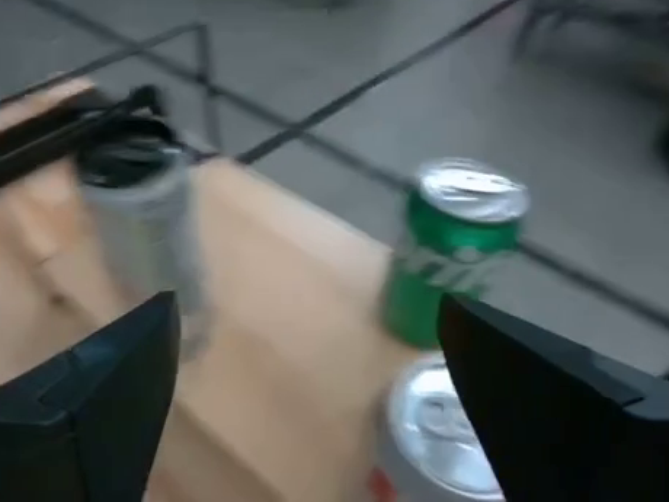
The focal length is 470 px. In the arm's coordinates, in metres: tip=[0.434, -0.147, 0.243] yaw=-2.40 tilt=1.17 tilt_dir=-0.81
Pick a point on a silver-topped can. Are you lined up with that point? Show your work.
Silver-topped can: at (442, 431)
Spot straight below the gripper: below the picture
Offset right in the picture ≈ 0.046 m
Offset up in the picture ≈ 0.007 m
Picture right, in the arm's axes = (cos(yaw), sin(yaw)) = (cos(-2.40), sin(-2.40)) = (-0.737, -0.675)
Picture up, in the arm's axes = (-sin(yaw), cos(yaw)) = (0.675, -0.737)
Move = offset right × picture right + offset up × picture up = 0.046 × (-0.737, -0.675) + 0.007 × (0.675, -0.737) = (-0.029, -0.036) m
Goal = tip + move = (0.434, -0.147) + (-0.029, -0.036) = (0.405, -0.183) m
Length of the move = √((-0.029)² + (-0.036)²) = 0.046 m
Lined up (within 0.02 m)? 0.046 ≥ 0.02, so no
